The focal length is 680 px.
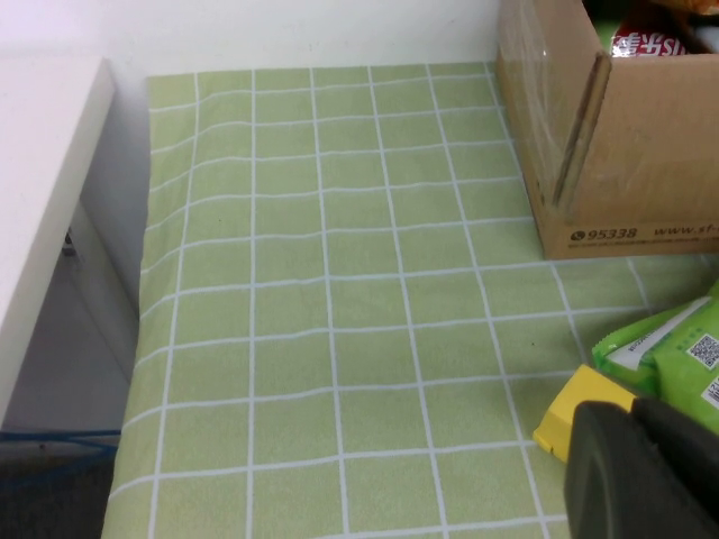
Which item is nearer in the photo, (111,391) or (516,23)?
(516,23)

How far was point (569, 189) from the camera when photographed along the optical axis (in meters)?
0.40

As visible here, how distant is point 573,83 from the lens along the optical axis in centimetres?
37.2

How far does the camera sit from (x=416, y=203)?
495 mm

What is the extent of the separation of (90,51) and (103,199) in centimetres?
18.5

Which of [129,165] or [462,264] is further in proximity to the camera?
[129,165]

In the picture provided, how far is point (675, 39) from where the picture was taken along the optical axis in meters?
0.44

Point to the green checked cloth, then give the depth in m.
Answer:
[338, 282], 0.449 m

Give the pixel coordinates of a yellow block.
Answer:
(580, 387)

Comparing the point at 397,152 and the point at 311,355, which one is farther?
the point at 397,152

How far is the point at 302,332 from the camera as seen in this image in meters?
0.42

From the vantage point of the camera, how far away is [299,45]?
0.59 meters

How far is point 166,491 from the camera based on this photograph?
0.36 meters

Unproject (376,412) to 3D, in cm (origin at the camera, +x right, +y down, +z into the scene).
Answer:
(1.2, 7.6, 38.7)

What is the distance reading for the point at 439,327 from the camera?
1.393 feet

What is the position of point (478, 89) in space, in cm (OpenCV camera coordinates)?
(10.4, -16.3, 58.3)

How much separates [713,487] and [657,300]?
378 mm

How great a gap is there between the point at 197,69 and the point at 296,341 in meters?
0.31

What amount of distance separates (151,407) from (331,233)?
16.9 centimetres
